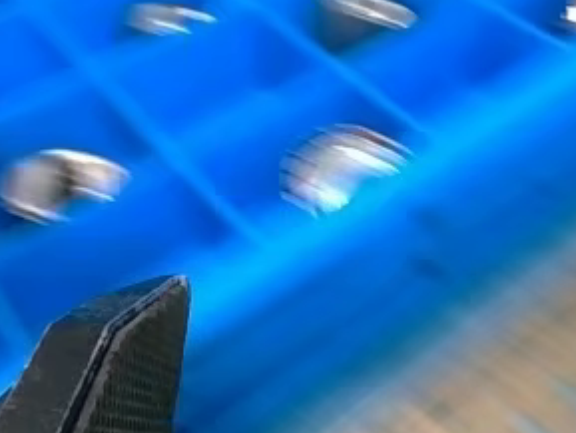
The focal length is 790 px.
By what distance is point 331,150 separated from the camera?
221mm

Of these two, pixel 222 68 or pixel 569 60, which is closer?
pixel 569 60

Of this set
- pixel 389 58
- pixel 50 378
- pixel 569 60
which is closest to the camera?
pixel 50 378

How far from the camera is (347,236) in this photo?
0.166 m

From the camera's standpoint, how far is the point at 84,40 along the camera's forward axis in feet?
0.899

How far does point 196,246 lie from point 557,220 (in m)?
0.104

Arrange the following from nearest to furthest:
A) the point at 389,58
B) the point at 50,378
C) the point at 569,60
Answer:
the point at 50,378
the point at 569,60
the point at 389,58

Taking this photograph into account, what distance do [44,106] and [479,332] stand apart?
0.139 metres

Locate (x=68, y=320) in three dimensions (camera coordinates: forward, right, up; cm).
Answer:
(8.2, -2.2, -1.1)

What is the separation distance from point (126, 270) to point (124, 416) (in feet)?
0.454

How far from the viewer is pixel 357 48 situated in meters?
0.261

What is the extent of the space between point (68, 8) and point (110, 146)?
0.200 ft

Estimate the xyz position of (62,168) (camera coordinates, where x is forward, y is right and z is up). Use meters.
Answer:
(0.228, -0.064, 0.014)

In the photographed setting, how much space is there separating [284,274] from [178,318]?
0.205 ft

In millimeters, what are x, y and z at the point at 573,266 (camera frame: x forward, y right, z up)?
(214, 80, -14)

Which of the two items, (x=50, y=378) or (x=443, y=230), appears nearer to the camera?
(x=50, y=378)

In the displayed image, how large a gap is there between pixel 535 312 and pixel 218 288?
0.316ft

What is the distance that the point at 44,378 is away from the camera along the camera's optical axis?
0.238 feet

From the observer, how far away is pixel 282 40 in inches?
9.67

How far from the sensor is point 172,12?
0.882 ft

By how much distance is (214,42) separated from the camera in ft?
0.820

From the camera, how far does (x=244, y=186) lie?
22.2 centimetres
